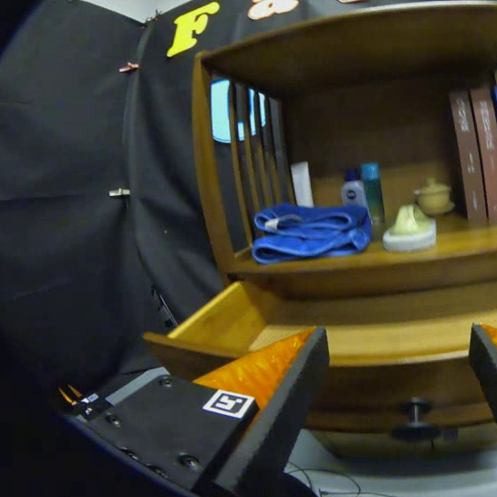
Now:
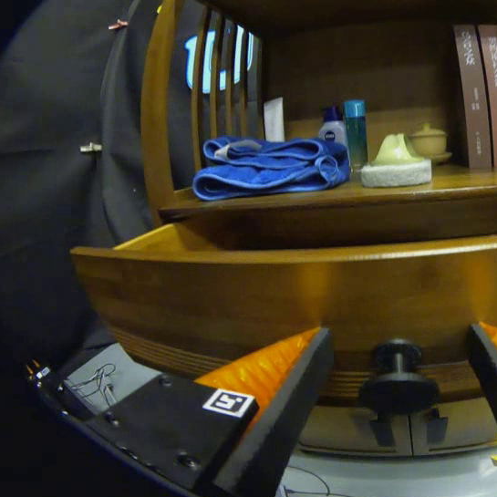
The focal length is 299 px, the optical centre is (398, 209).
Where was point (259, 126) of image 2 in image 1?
[288, 184]
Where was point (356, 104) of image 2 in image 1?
[371, 167]
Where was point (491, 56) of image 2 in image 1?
[483, 120]
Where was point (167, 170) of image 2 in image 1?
[227, 238]
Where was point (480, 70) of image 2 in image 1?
[473, 135]
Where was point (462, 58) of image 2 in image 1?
[458, 125]
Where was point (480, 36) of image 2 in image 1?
[472, 102]
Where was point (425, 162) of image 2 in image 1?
[431, 230]
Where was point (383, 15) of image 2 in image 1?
[386, 77]
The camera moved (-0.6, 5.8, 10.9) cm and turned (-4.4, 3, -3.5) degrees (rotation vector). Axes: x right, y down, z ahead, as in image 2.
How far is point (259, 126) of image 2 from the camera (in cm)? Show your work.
Same point in image 1: (288, 184)
Lens distortion: too large to triangulate
Depth by eye: about 51.6 cm
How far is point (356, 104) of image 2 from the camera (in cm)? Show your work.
Same point in image 1: (371, 167)
Lens distortion: too large to triangulate
Depth by eye: about 48.3 cm
